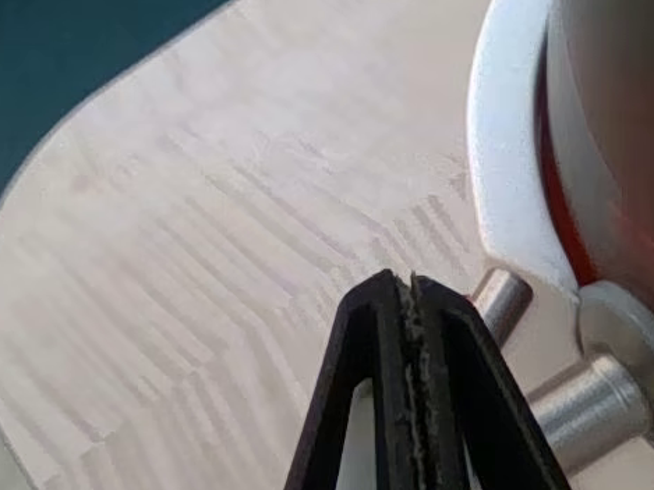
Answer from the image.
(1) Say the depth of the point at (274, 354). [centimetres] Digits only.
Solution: 42.9
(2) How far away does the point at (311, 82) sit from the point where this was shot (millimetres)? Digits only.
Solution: 517
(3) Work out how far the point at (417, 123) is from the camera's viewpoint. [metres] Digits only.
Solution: 0.490
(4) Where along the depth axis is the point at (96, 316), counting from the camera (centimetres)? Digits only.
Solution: 45.9
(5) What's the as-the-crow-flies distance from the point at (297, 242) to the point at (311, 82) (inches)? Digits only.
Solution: 4.1
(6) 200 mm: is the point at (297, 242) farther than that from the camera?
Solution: Yes.
